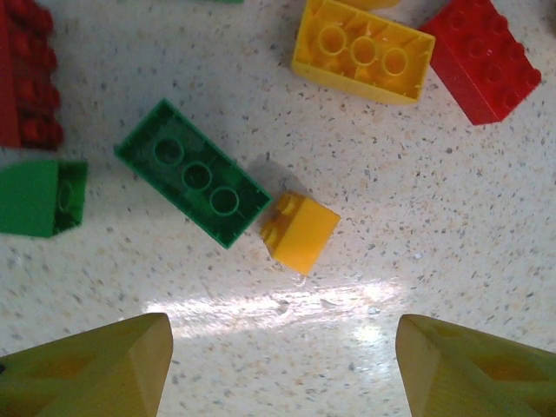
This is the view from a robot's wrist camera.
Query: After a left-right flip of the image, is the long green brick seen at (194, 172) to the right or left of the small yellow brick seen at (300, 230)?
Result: right
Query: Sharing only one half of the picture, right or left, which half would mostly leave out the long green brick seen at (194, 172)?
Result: right
